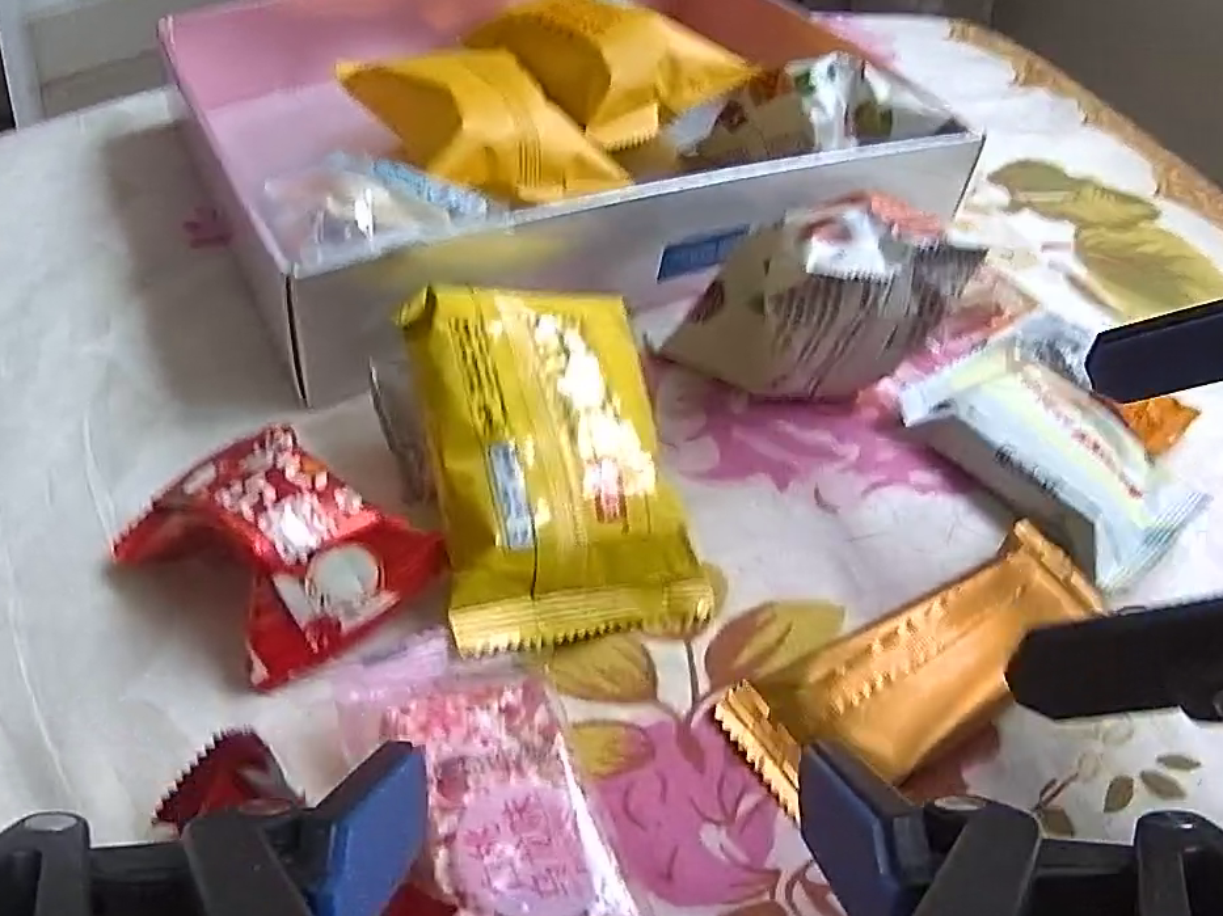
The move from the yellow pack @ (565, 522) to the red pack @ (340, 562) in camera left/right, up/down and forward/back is 4.7 cm to the left, 0.9 cm down and 1.0 cm back.
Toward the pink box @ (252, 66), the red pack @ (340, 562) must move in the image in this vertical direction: up.
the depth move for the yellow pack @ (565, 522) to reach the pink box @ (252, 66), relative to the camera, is farther
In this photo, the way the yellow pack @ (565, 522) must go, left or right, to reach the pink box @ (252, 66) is left.
